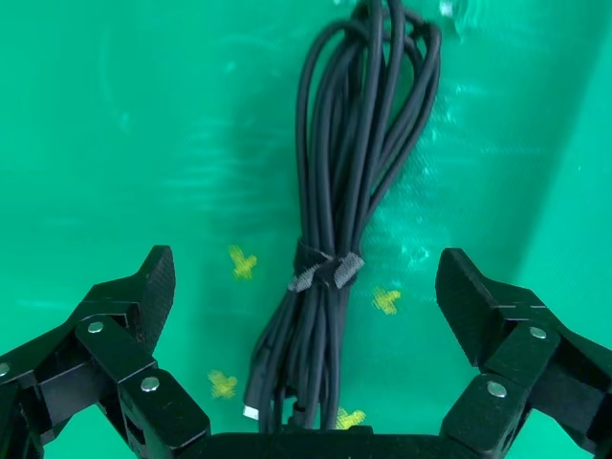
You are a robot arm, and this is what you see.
Distance of the spot at pixel (x=510, y=248) from the lens? [inches] Just the number.
Answer:
6.8
Pick the nearer of the spot at pixel (x=344, y=413) and the spot at pixel (x=453, y=131).
Answer:
spot at pixel (x=453, y=131)
Calculate the distance from the spot at pixel (x=510, y=248) to the spot at pixel (x=134, y=185). [inches] Just the number.
Answer:
6.3
Could you tell me how far apart the spot at pixel (x=453, y=131) and the spot at pixel (x=344, y=413) really are? [inches] Just the number.
Answer:
5.2
Quick one: depth of the spot at pixel (x=21, y=426)? [inches] Just the number.
Answer:
3.2
i need the depth for the spot at pixel (x=134, y=185)
[inches] Just the number.
Answer:
6.9
